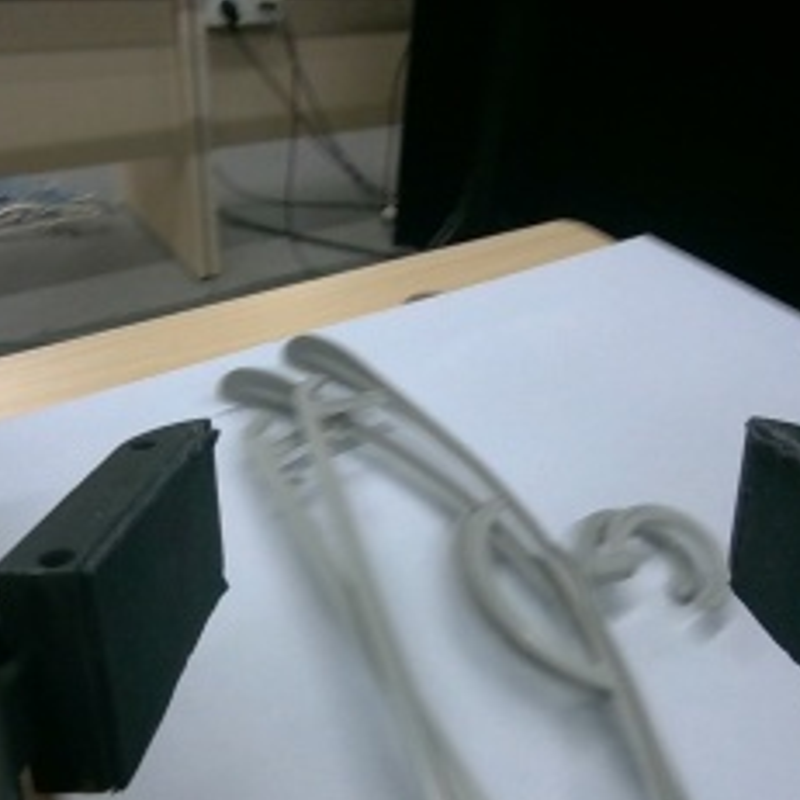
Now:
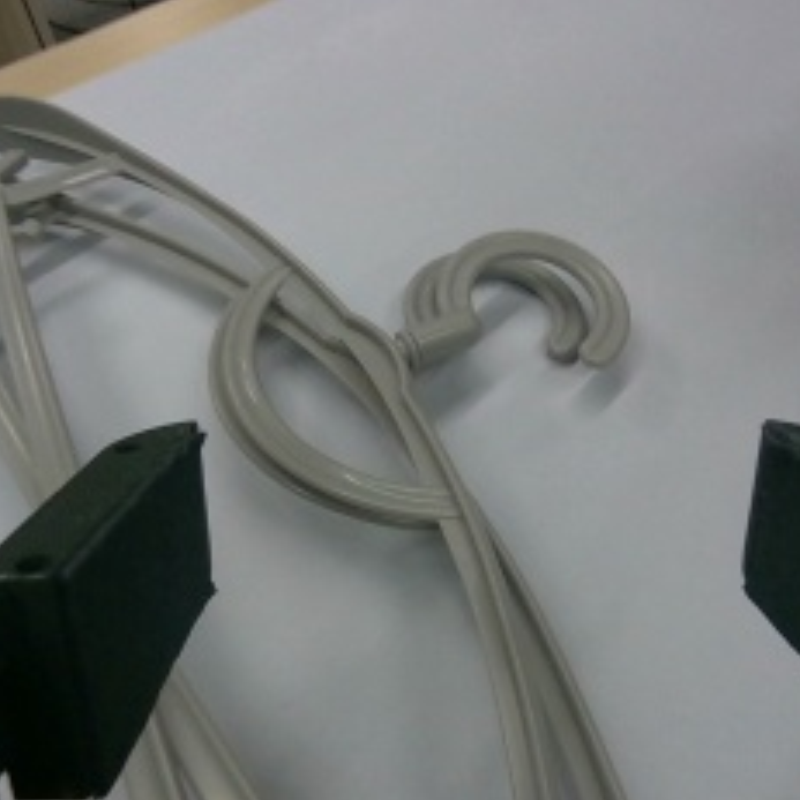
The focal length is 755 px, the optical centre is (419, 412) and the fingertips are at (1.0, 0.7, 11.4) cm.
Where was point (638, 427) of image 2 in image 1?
[733, 658]
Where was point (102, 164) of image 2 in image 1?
[373, 395]
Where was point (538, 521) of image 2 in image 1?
[666, 708]
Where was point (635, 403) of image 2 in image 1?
[730, 641]
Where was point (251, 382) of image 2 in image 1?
[484, 571]
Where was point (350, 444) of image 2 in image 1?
[539, 623]
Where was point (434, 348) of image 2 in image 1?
[606, 574]
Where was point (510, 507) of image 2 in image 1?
[647, 694]
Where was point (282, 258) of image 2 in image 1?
[500, 491]
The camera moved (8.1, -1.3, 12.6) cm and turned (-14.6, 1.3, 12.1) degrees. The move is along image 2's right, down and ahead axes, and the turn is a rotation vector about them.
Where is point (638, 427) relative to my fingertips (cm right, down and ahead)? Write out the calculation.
Same point in image 1: (733, 658)
Lens distortion: small
Corrected for the turn = (733, 658) rotated by (14.6, -1.3, -12.1) degrees = (725, 392)
Parallax in x = 725 − 638 = 87 px
Pixels from centre = 725 − 419 = 306 px
Depth = (focal length × move right − pixels from centre × move ahead) ÷ parallax = (755 × 8.1 − 306 × 12.6) ÷ 87 = (6115.5 − 3855.6) ÷ 87 = 2259.9 ÷ 87 = 26.0 cm
Right of the camera = (x − centre x) × depth ÷ focal length = (638 − 419) × 26.0 ÷ 755 = 7.5 cm
Down from the camera = (y − centre y) × depth ÷ focal length = (427 − 412) × 26.0 ÷ 755 = 0.5 cm
From the fingertips = (right, down, depth) − fingertips = (7.5, 0.5, 26.0) − (1.0, 0.7, 11.4) = (6.5, -0.2, 14.6) cm
If I closed now, would that point be between the fingertips? no
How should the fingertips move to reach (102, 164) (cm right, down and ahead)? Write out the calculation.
Same point in image 1: (373, 395)
Lens distortion: small
Corrected for the turn = (373, 395) rotated by (14.6, -1.3, -12.1) degrees = (330, 211)
Parallax in x = 330 − 102 = 228 px
Pixels from centre = 330 − 419 = -89 px
Depth = (focal length × move right − pixels from centre × move ahead) ÷ parallax = (755 × 8.1 − (-89) × 12.6) ÷ 228 = (6115.5 − (-1121.4)) ÷ 228 = 7236.9 ÷ 228 = 31.7 cm
Right of the camera ≈ -13.5 cm
Down from the camera ≈ -10.6 cm
From the fingertips = (right, down, depth) − fingertips = (-13.5, -10.6, 31.7) − (1.0, 0.7, 11.4) = (-14.5, -11.3, 20.3) cm
If I closed now, would that point be between the fingertips? no
